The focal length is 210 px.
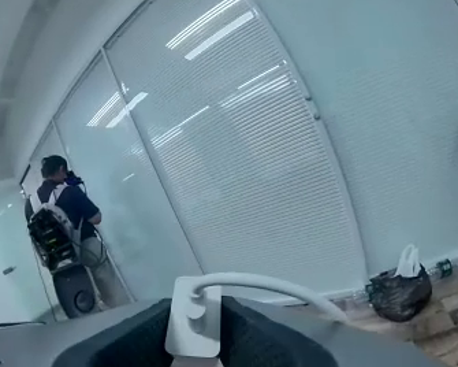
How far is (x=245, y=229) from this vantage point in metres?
1.34

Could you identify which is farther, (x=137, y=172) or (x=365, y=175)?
(x=137, y=172)

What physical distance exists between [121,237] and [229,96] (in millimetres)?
1638

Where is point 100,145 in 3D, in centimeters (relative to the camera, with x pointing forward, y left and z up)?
(166.5, 117.1, 36.3)

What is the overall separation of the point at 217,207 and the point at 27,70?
3345 mm

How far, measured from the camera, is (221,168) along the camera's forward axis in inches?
51.29

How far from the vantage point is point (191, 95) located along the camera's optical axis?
1.27m

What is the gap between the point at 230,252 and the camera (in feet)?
4.65

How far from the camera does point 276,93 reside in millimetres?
1097

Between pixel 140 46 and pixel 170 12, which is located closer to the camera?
pixel 170 12

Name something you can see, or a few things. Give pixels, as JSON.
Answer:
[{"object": "white charger", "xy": [191, 321]}]

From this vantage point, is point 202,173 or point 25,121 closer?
point 202,173

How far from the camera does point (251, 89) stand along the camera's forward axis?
44.80 inches

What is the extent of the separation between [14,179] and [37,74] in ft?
7.13

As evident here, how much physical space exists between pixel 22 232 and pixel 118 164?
2870 mm

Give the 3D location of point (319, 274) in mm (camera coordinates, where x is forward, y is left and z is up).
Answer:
(1221, -590, -572)

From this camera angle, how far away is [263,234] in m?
1.30

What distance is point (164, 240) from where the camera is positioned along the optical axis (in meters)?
1.62
